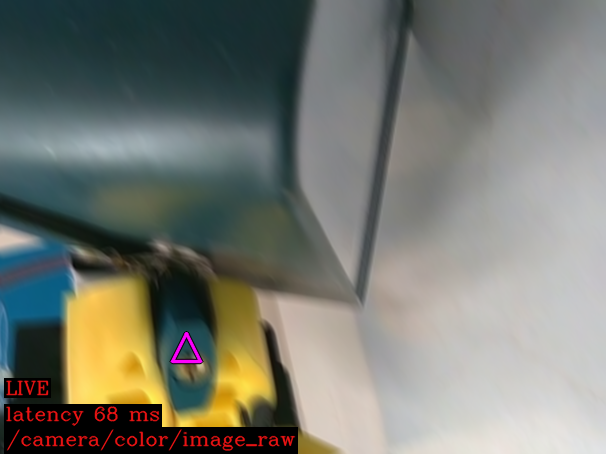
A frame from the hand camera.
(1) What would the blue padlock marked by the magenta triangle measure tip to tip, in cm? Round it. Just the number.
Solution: 3
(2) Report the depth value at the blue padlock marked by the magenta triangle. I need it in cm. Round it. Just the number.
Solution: 11
